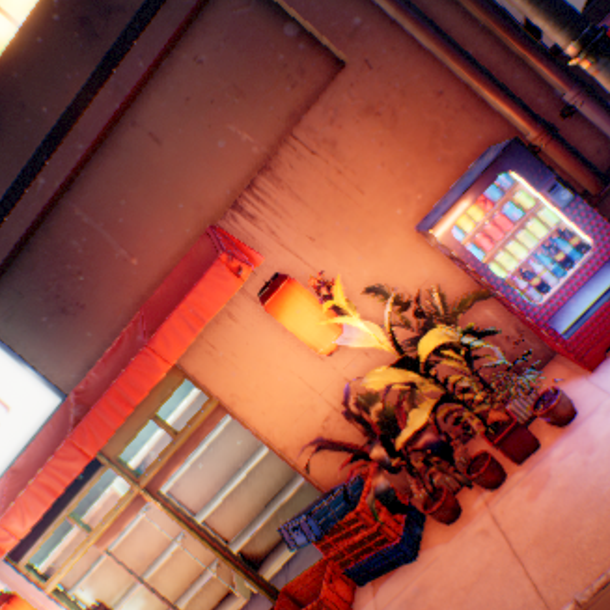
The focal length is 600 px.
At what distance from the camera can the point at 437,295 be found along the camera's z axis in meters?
6.18

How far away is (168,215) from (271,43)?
2209 millimetres

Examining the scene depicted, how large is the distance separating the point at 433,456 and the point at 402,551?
104cm

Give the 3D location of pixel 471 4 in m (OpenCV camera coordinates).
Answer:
(1.56, -2.88, 5.93)

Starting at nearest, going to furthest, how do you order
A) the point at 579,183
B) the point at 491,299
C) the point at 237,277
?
the point at 237,277 → the point at 579,183 → the point at 491,299

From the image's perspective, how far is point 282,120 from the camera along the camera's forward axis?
6.71m

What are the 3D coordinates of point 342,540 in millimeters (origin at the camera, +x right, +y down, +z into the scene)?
(363, 2465, 6274)

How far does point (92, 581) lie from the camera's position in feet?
30.7

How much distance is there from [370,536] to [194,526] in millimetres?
2445

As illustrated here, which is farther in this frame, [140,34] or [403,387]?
[140,34]

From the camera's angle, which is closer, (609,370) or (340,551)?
(609,370)

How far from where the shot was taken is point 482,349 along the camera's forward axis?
680cm

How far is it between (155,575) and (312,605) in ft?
13.7

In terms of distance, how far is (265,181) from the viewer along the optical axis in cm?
653

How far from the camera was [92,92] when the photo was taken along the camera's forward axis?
21.0 feet

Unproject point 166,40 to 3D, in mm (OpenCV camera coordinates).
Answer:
(-1500, -2828, 6314)

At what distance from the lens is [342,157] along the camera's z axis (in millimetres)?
6490

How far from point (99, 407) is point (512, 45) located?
5418mm

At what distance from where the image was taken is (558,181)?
5617mm

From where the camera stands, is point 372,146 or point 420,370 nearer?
point 420,370

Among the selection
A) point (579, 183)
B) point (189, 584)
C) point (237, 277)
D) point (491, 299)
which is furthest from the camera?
point (189, 584)

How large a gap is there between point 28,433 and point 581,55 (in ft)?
22.9

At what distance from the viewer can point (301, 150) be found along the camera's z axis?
21.3 feet
